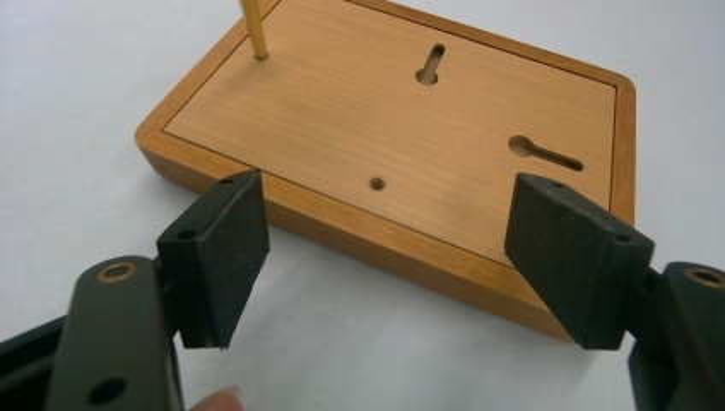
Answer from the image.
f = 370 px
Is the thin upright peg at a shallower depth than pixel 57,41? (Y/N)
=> Y
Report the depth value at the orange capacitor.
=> I'd need a view that shows the orange capacitor, and this one doesn't.
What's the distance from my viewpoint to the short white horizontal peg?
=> I don't see a short white horizontal peg.
